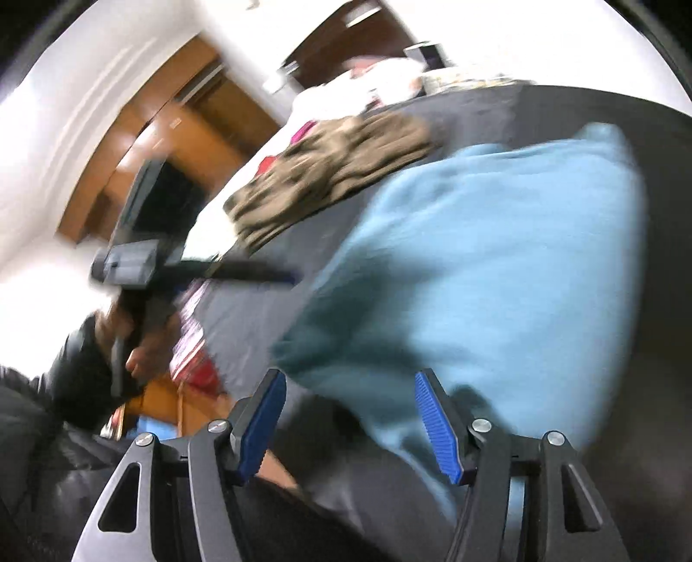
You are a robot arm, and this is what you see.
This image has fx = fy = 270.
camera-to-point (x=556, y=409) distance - 95 mm.
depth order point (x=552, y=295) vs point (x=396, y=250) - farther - Point (x=396, y=250).
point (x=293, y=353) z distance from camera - 213 mm.
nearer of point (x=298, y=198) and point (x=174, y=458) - Point (x=174, y=458).
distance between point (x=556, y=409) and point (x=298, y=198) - 411 mm.
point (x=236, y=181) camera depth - 1668 mm.
